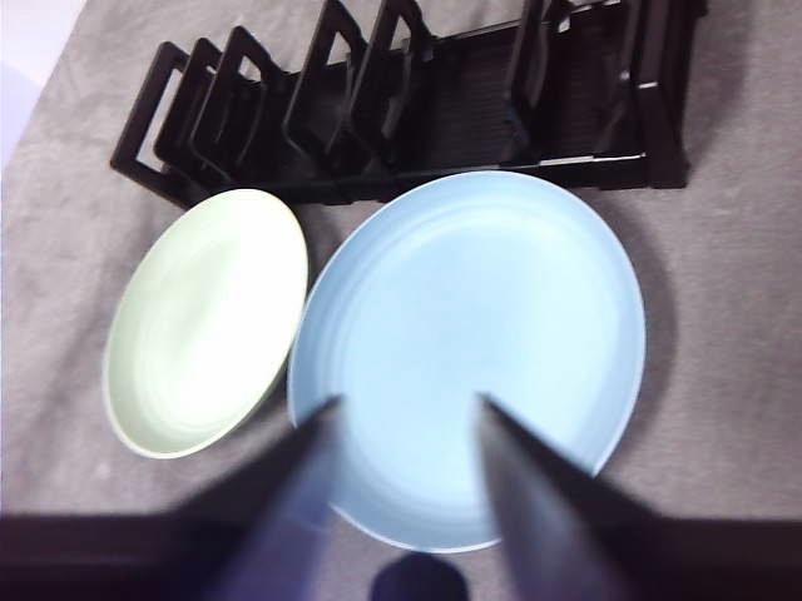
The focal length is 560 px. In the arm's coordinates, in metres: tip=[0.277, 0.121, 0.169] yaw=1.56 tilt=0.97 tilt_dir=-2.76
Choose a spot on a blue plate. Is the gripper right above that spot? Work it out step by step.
Blue plate: at (485, 282)
Going straight down, the gripper lands at: (577, 506)
Error right in the picture: about -0.034 m
Error up in the picture: about 0.123 m
Picture right, in the arm's axes = (cos(yaw), sin(yaw)) = (cos(1.56), sin(1.56)) = (0.011, 1.000)
Picture up, in the arm's axes = (-sin(yaw), cos(yaw)) = (-1.000, 0.011)
Move = error right * picture right + error up * picture up = -0.034 * (0.011, 1.000) + 0.123 * (-1.000, 0.011) = (-0.123, -0.033) m
New position = tip + move = (0.277, 0.121) + (-0.123, -0.033) = (0.154, 0.088) m
Length of the move = sqrt((-0.123)^2 + (-0.033)^2) = 0.127 m
Lined up (within 0.02 m)? 0.127 >= 0.02, so no
